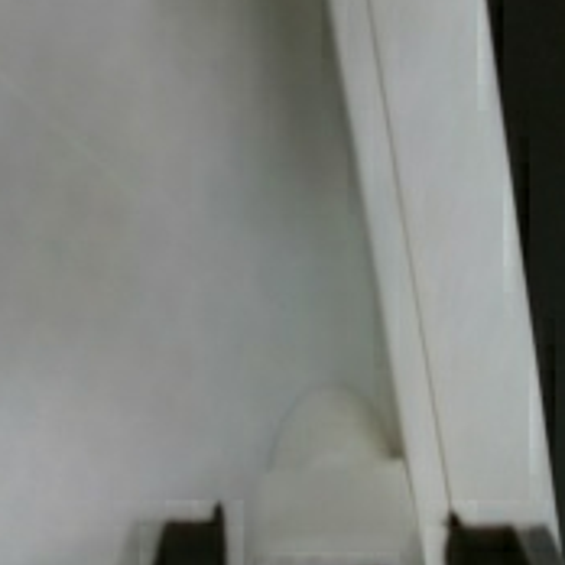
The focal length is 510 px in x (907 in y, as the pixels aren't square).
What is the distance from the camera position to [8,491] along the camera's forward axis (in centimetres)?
14.3

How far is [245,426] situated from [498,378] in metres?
0.064

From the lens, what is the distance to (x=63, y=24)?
126 millimetres

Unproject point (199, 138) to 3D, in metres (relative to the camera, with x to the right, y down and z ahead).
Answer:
(-0.020, -0.020, 0.128)

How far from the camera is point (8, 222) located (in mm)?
133

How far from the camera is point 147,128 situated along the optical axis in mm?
128

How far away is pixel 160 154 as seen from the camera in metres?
0.129

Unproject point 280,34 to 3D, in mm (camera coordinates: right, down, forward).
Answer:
(0, -33, 123)

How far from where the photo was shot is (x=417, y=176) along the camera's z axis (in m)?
0.098

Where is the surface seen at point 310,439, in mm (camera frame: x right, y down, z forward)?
(7, 22, 128)

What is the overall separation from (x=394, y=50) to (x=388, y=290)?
26 millimetres

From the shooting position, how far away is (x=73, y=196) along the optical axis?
0.131 meters

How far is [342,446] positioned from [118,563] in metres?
0.066

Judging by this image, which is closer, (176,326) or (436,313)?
(436,313)

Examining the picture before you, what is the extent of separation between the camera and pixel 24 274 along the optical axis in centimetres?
13.5

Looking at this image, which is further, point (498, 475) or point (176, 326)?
point (176, 326)

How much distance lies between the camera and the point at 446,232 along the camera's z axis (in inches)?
3.90

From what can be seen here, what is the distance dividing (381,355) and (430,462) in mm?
28

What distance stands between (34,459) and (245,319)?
62 mm

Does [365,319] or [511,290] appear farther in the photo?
[365,319]

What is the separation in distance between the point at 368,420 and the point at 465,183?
46mm
